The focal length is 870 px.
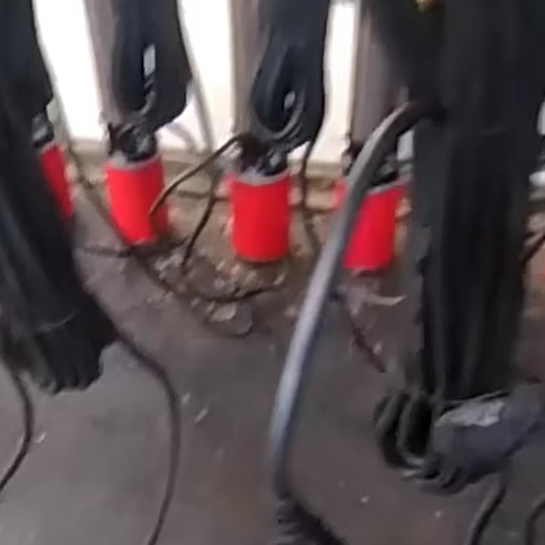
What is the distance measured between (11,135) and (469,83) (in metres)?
0.207

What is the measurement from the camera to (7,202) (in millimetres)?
405

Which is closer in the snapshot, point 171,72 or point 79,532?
point 171,72

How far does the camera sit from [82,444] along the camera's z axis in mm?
882

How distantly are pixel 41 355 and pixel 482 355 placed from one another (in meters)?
0.250

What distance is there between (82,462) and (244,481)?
0.167 meters

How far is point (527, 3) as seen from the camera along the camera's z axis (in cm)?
27.6

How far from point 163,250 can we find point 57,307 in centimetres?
70.1

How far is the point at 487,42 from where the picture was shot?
282 mm

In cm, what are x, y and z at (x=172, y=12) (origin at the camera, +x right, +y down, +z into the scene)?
(-8.3, -21.6, 70.5)

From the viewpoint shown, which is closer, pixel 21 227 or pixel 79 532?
pixel 21 227

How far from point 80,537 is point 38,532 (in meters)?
0.042

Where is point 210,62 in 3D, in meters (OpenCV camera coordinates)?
(-0.071, -0.239, 0.970)

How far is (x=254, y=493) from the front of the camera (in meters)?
0.857

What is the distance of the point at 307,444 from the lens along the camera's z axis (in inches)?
35.95

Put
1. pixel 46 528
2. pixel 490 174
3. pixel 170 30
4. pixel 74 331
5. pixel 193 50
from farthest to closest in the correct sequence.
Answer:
pixel 193 50
pixel 46 528
pixel 170 30
pixel 74 331
pixel 490 174

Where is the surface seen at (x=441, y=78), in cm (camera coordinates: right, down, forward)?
(5.7, -6.6, 29.8)

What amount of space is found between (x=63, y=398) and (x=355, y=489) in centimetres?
31.8

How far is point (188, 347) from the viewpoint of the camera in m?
1.011

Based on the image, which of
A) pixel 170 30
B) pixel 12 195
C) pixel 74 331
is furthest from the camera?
pixel 170 30

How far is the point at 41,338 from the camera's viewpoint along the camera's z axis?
0.483 meters

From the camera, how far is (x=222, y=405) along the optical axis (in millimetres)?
963
